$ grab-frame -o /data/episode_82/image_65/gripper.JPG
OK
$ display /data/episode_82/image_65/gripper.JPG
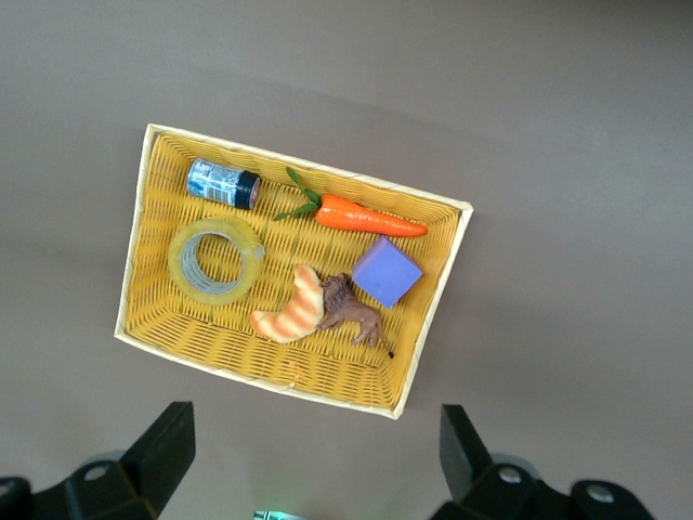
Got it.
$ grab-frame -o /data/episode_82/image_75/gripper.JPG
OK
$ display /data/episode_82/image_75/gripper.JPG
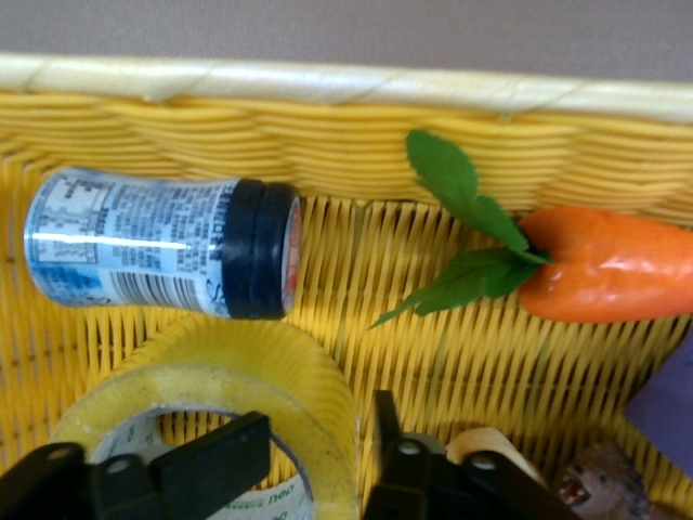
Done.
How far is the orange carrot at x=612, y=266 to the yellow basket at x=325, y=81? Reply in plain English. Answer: Straight-line distance, the orange carrot at x=612, y=266 to the yellow basket at x=325, y=81: 10.5 centimetres.
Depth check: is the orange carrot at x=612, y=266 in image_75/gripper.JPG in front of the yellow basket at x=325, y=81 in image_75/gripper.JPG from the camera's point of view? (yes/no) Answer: no
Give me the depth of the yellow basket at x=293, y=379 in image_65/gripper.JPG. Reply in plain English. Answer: The yellow basket at x=293, y=379 in image_65/gripper.JPG lies at roughly 54.4 centimetres from the camera.
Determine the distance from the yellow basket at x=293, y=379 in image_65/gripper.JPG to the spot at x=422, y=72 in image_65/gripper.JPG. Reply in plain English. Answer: distance from the yellow basket at x=293, y=379 in image_65/gripper.JPG to the spot at x=422, y=72 in image_65/gripper.JPG is roughly 42.2 centimetres
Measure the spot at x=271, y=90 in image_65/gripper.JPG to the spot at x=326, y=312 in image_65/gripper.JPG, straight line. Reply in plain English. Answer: The spot at x=271, y=90 in image_65/gripper.JPG and the spot at x=326, y=312 in image_65/gripper.JPG sit about 29.8 centimetres from each other.
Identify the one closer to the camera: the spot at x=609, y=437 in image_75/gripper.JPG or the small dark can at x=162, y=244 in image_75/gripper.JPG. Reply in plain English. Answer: Out of the spot at x=609, y=437 in image_75/gripper.JPG and the small dark can at x=162, y=244 in image_75/gripper.JPG, closest to the camera is the small dark can at x=162, y=244 in image_75/gripper.JPG.
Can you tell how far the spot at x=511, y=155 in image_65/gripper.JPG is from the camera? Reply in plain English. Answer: The camera sees the spot at x=511, y=155 in image_65/gripper.JPG at a depth of 53.6 centimetres.
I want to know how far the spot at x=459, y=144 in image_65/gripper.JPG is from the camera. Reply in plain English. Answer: The spot at x=459, y=144 in image_65/gripper.JPG lies at roughly 53.5 centimetres from the camera.
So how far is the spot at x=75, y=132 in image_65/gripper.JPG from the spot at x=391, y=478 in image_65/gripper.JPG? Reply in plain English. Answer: Straight-line distance, the spot at x=75, y=132 in image_65/gripper.JPG to the spot at x=391, y=478 in image_65/gripper.JPG: 66.1 centimetres.
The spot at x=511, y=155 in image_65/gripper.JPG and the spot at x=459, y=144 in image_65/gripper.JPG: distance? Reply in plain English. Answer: Taking depth into account, the spot at x=511, y=155 in image_65/gripper.JPG and the spot at x=459, y=144 in image_65/gripper.JPG are 6.9 centimetres apart.
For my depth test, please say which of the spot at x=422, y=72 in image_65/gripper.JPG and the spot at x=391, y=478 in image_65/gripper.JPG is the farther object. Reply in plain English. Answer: Out of the spot at x=422, y=72 in image_65/gripper.JPG and the spot at x=391, y=478 in image_65/gripper.JPG, the one further from the camera is the spot at x=391, y=478 in image_65/gripper.JPG.
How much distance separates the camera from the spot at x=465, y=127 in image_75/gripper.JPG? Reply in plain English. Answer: The z-distance from the camera to the spot at x=465, y=127 in image_75/gripper.JPG is 11.0 centimetres.
